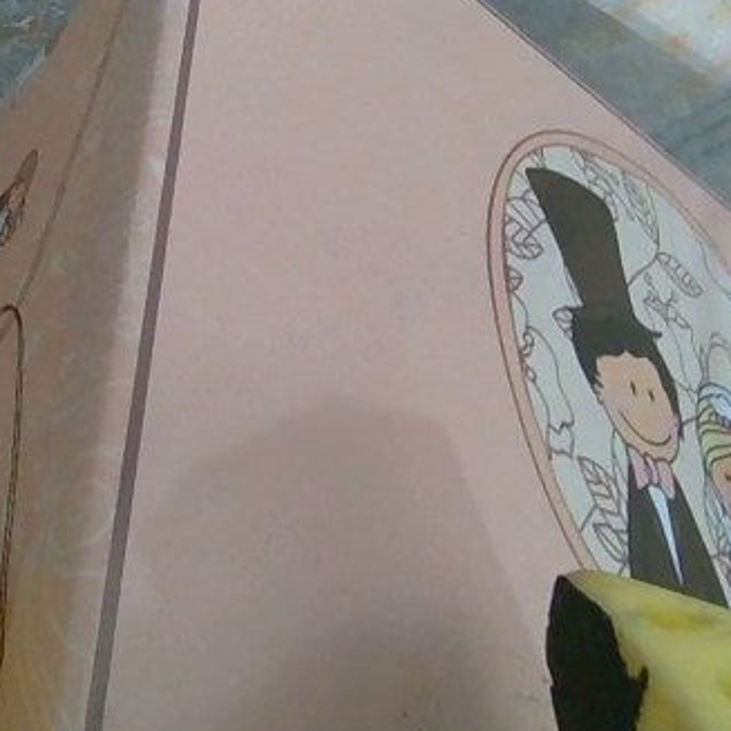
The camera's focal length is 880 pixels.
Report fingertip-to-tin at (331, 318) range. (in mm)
35mm
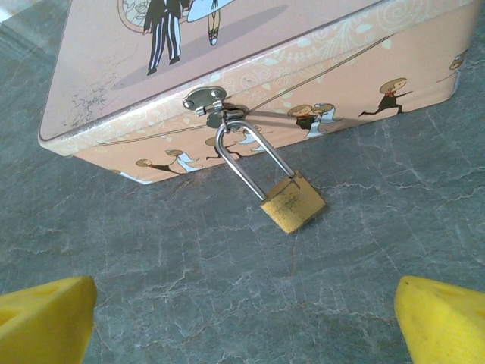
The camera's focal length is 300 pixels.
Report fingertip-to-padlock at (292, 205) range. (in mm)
82mm
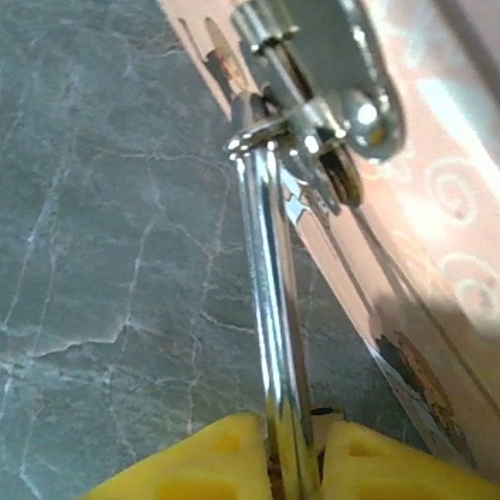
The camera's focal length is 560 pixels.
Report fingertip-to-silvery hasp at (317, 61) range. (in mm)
65mm
